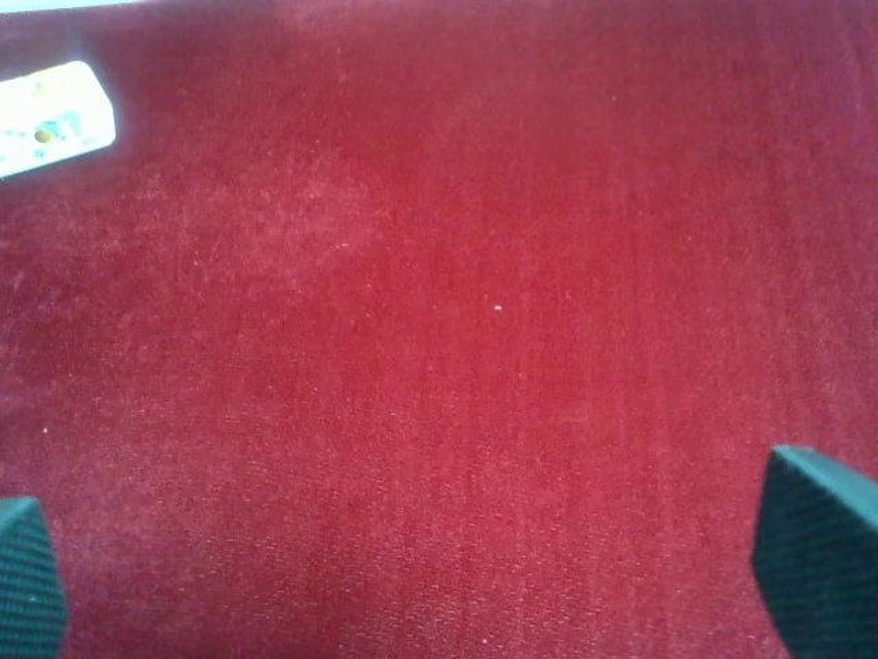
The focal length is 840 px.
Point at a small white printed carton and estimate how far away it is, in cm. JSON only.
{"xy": [54, 120], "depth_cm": 53.3}
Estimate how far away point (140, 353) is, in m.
0.45
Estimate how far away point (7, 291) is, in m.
0.48
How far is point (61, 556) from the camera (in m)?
0.39
